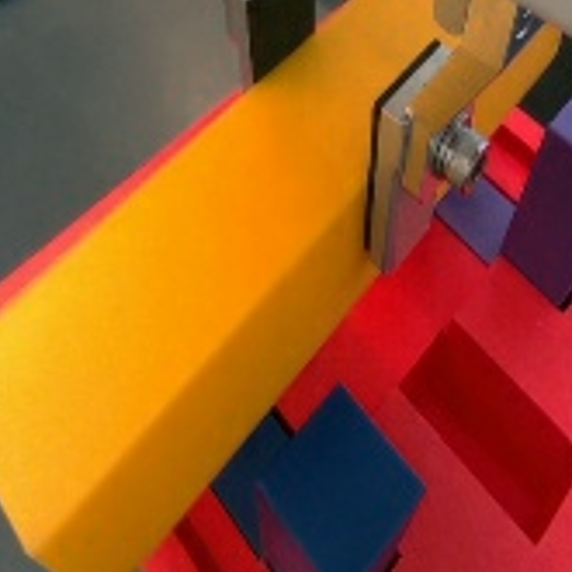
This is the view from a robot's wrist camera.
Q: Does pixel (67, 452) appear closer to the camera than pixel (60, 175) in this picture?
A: Yes
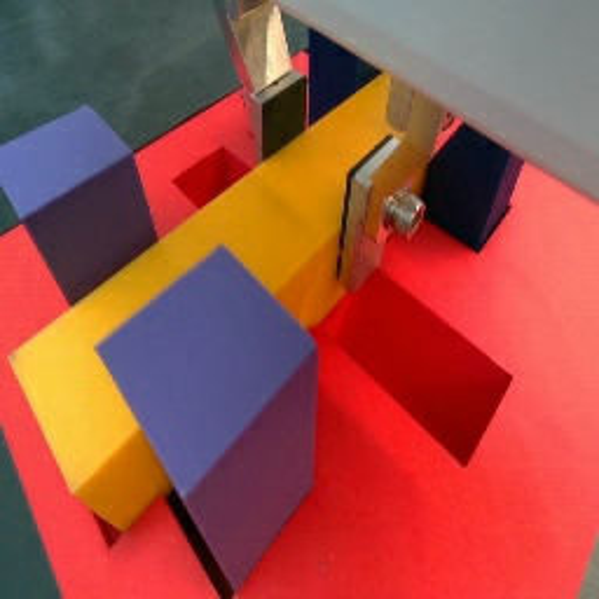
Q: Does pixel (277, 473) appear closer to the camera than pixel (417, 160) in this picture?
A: Yes
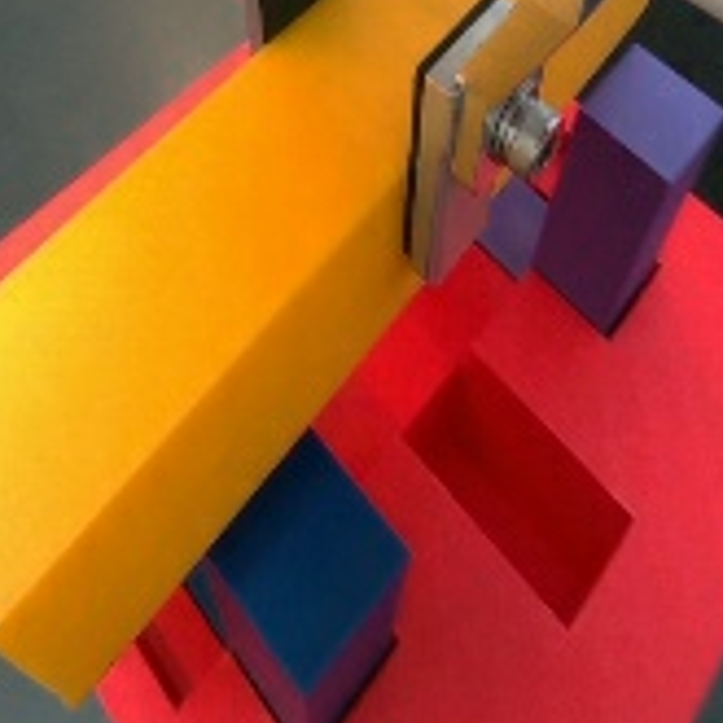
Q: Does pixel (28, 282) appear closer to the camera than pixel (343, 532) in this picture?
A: Yes
